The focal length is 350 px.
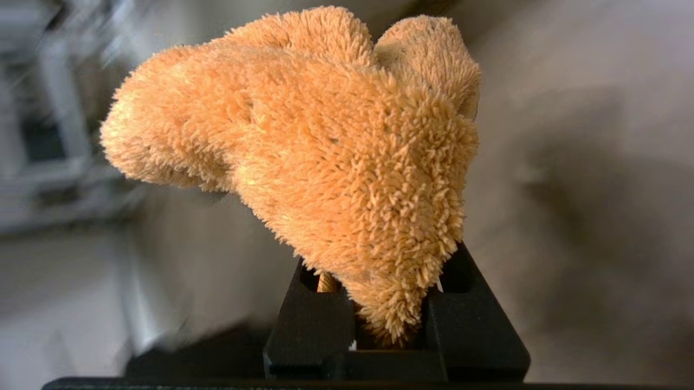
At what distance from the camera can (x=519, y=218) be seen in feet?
0.695

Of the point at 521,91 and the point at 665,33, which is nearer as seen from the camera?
the point at 665,33

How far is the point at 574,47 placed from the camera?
6.65 inches

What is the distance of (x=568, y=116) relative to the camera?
17.9 centimetres

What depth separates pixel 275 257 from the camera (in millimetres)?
488

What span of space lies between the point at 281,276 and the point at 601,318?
37.4cm

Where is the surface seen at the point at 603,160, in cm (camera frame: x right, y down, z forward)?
(12.7, -1.8, 17.3)

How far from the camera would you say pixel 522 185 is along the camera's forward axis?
0.676ft

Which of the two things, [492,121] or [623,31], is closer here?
[623,31]

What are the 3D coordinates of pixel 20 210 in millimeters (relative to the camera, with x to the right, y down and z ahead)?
(-926, 42, 982)

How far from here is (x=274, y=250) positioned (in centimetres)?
48.9

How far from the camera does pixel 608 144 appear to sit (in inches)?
6.67

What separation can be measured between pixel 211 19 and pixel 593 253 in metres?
0.517

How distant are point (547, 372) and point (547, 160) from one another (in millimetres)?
138

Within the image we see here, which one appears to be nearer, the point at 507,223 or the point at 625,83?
the point at 625,83

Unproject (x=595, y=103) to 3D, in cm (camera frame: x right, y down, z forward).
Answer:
(12.1, -4.5, 16.9)

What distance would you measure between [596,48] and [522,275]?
13.3cm

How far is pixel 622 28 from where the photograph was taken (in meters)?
0.154

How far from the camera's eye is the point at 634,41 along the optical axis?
152 mm

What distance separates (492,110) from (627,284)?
11.6 centimetres

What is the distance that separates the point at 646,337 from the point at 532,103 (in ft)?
0.442
